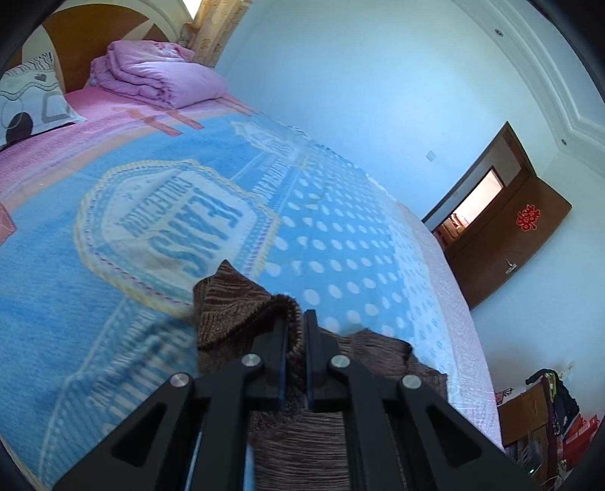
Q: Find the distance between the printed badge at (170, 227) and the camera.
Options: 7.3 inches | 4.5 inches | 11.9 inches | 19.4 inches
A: 11.9 inches
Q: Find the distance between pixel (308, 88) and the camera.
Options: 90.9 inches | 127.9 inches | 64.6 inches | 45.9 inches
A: 64.6 inches
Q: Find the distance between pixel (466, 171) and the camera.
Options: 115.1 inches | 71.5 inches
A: 71.5 inches
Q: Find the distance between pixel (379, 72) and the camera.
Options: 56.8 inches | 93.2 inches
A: 56.8 inches
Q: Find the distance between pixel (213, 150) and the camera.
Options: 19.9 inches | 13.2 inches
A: 19.9 inches
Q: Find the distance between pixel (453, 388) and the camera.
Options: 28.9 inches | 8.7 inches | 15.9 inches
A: 15.9 inches
